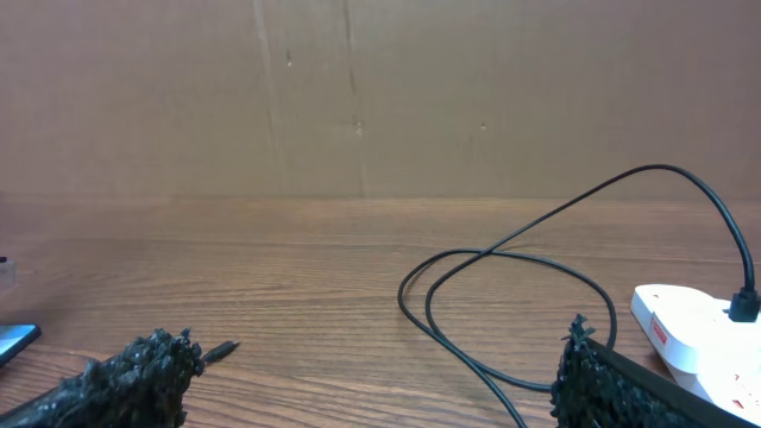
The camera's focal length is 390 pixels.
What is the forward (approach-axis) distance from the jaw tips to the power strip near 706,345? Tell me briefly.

12.5 centimetres in the pointing direction.

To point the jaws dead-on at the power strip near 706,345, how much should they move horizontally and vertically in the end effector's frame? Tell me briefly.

You'd move 21.9 centimetres to the right and 11.5 centimetres down.

